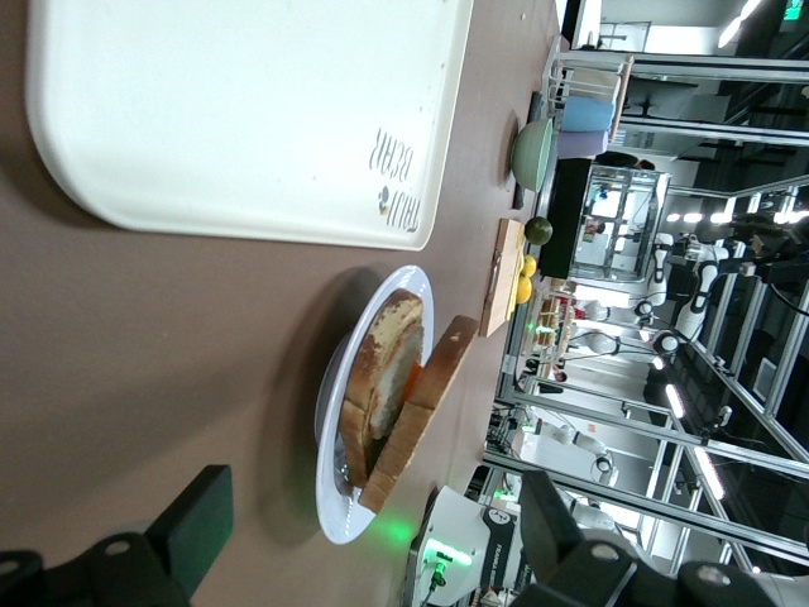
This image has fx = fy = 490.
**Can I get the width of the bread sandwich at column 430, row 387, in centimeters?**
2.1 centimeters, roughly.

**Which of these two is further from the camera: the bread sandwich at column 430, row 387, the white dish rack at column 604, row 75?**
The white dish rack lies farther out.

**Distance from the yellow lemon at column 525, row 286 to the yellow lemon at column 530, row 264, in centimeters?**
Just about 5.8 centimeters.

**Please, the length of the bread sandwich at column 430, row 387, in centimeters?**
I'd put the bread sandwich at column 430, row 387 at 15.8 centimeters.

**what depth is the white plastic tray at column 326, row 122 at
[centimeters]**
28.2 centimeters, roughly.

